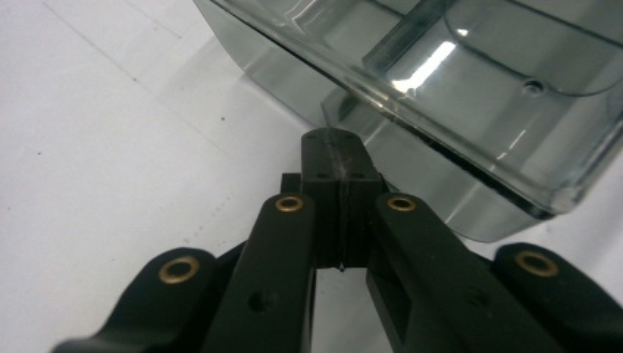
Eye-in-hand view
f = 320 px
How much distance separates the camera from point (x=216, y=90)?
14.2 cm.

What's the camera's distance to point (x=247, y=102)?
13.7 cm.

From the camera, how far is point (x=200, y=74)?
14.8 cm.

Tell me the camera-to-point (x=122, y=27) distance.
17.0 cm.

